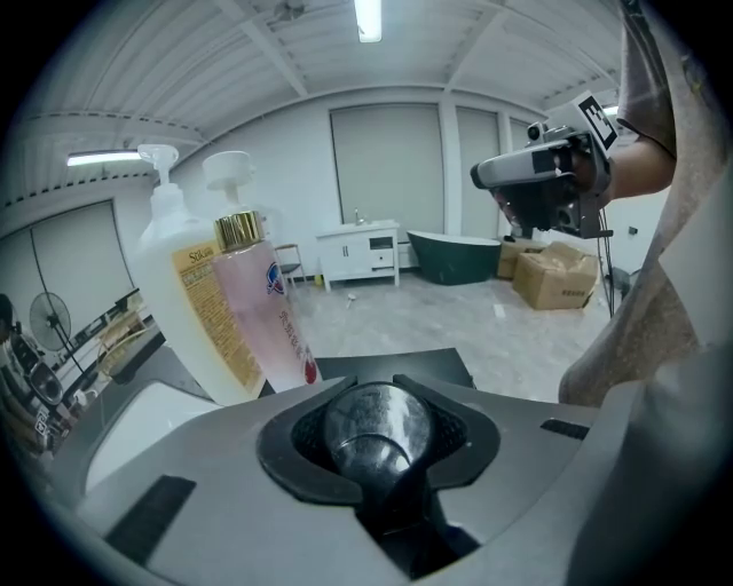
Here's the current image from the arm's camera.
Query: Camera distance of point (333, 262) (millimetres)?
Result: Approx. 2226 mm.
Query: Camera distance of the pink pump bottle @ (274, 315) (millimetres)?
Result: Approx. 125 mm.
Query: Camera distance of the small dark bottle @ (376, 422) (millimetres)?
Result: Approx. 74 mm.
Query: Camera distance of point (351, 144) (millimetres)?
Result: Approx. 2066 mm.
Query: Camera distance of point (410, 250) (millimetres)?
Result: Approx. 2548 mm.
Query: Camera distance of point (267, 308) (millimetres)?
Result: Approx. 119 mm.
